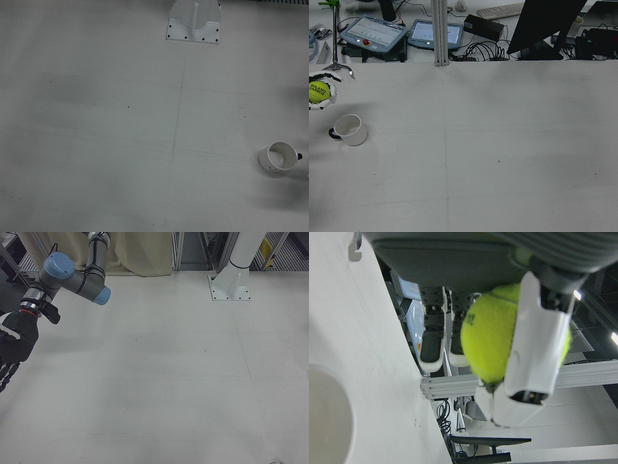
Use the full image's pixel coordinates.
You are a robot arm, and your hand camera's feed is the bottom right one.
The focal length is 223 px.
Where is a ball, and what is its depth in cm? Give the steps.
Position in the image: (495, 341)
Edge pixels: (480, 377), (494, 288)
Apparent span = sqrt((494 - 480)^2 + (377 - 288)^2) = 90 px
Real span: about 4.3 cm
Distance = focal length * real span / apparent span = 223 * 4.3 / 90 = 10.7 cm
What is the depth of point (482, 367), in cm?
10.4
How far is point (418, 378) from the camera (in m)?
0.694
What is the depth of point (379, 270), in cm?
50.2
